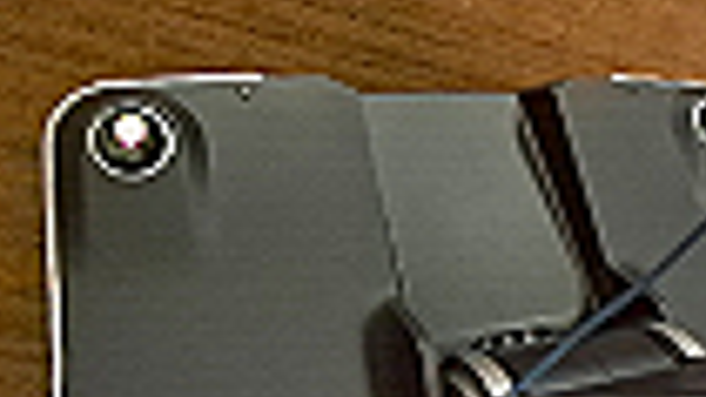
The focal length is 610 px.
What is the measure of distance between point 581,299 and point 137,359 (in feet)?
1.155

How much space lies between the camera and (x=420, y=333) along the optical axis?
393 mm

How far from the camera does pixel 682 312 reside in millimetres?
498

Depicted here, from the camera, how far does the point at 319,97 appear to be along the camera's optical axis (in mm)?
496

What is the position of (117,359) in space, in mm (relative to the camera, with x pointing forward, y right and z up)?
(399, -145, -102)

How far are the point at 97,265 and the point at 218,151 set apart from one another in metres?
0.112

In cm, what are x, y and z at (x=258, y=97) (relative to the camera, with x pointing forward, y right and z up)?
(48.6, -7.0, 7.6)

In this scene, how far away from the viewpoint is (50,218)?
1.372 feet

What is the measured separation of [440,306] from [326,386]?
118mm

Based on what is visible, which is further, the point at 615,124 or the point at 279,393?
the point at 615,124

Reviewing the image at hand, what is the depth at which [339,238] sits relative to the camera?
45.2 cm

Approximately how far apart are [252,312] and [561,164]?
30.7 cm

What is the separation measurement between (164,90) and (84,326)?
0.175 metres

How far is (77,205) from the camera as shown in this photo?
422 mm

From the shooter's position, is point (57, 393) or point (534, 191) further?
point (534, 191)

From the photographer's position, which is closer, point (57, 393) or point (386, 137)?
point (57, 393)

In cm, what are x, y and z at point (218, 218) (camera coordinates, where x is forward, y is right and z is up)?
(44.2, -9.2, -1.5)

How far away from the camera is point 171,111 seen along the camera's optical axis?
0.463 m

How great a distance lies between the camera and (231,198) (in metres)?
0.450

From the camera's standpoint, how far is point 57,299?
0.402 meters
